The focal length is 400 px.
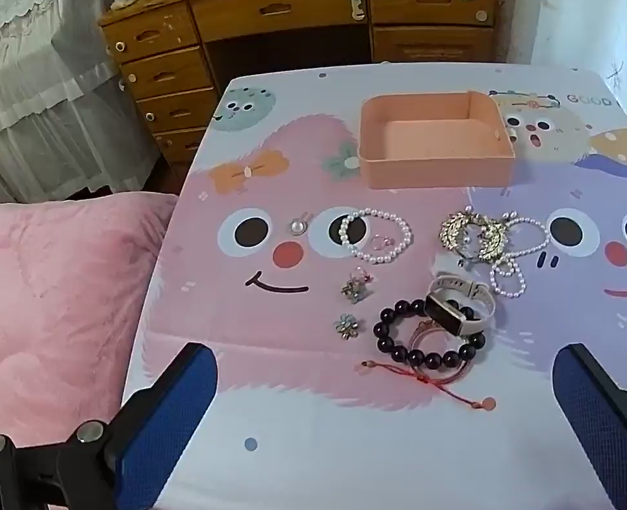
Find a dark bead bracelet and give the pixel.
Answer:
[429, 337]

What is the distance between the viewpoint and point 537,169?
0.432 meters

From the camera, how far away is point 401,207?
1.442ft

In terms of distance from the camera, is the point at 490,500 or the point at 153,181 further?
the point at 153,181

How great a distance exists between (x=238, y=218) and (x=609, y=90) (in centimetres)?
62.5

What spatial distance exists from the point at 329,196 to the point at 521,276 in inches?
9.29

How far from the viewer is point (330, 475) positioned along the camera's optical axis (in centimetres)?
30.5

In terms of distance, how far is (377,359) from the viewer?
0.353 meters

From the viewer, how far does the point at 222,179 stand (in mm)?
524

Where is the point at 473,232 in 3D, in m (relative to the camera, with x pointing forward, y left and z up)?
(0.403, -0.170, 0.023)

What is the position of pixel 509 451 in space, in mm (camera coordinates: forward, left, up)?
(280, -158, -170)

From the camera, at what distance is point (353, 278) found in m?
0.403

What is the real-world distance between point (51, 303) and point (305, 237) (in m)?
0.541

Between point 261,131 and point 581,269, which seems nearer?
point 581,269

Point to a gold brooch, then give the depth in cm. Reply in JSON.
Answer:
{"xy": [474, 236], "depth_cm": 40.1}

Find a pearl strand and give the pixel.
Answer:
(513, 272)

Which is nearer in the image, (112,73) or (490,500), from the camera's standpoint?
(490,500)

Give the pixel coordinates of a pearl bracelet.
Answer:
(377,236)

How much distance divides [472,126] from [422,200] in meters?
0.150

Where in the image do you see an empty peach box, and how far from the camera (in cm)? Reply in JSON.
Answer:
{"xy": [435, 145], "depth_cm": 48.2}

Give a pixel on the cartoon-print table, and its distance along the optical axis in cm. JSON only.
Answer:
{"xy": [318, 457], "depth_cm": 31.6}

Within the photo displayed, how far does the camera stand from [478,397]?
312 mm

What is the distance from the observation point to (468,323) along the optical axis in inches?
12.44
